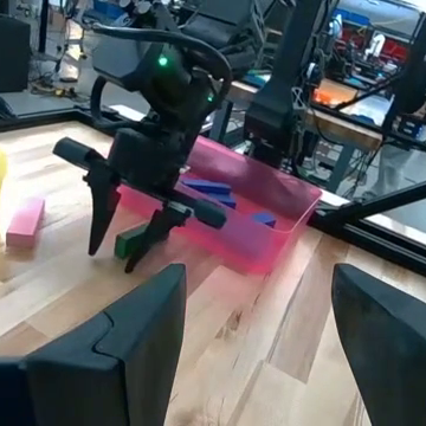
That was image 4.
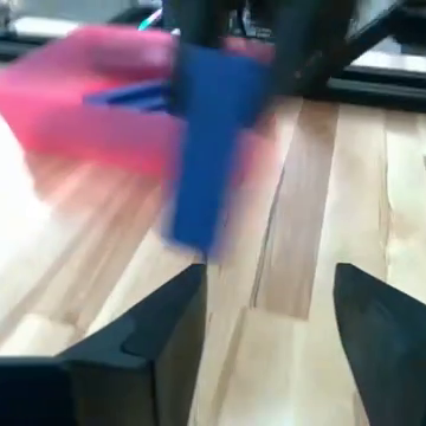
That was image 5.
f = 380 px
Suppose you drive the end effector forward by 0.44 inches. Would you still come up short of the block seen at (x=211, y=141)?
Yes
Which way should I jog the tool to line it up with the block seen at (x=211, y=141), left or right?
left
